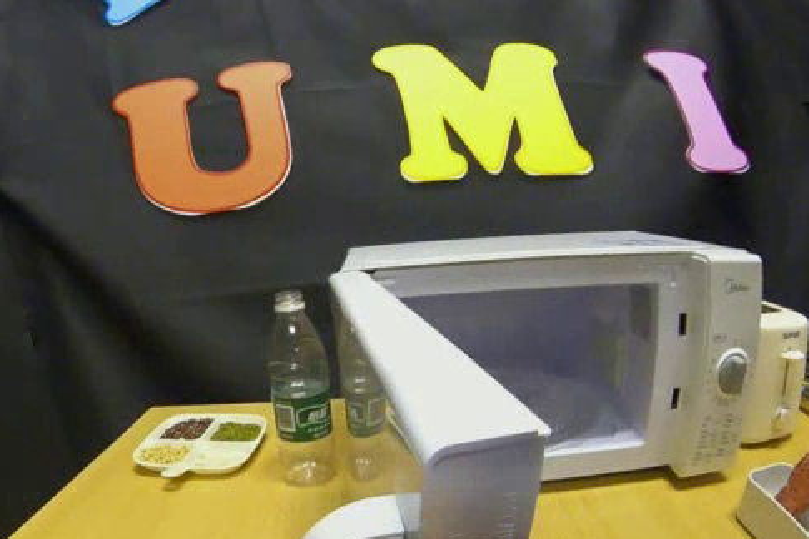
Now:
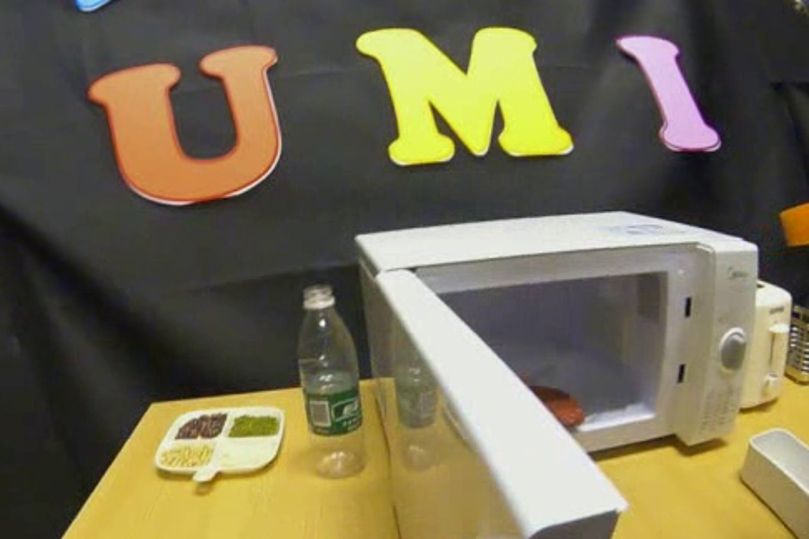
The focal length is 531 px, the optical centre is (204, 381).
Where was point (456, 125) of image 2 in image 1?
[471, 142]
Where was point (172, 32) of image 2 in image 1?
[193, 47]
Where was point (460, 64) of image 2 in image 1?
[477, 80]
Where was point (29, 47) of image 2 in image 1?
[60, 58]
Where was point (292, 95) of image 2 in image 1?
[305, 110]
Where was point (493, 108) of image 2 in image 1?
[510, 126]
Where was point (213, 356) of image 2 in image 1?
[215, 365]
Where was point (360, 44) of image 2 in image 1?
[376, 59]
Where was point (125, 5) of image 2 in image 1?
[150, 20]
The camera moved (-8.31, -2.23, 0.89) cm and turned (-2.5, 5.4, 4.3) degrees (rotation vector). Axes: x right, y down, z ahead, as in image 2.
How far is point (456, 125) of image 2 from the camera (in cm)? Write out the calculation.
In image 1: (471, 142)
Lens distortion: too large to triangulate
Estimated depth ≈ 71.4 cm
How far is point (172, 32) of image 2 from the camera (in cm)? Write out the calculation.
In image 1: (193, 47)
Lens distortion: too large to triangulate
Estimated depth ≈ 70.7 cm
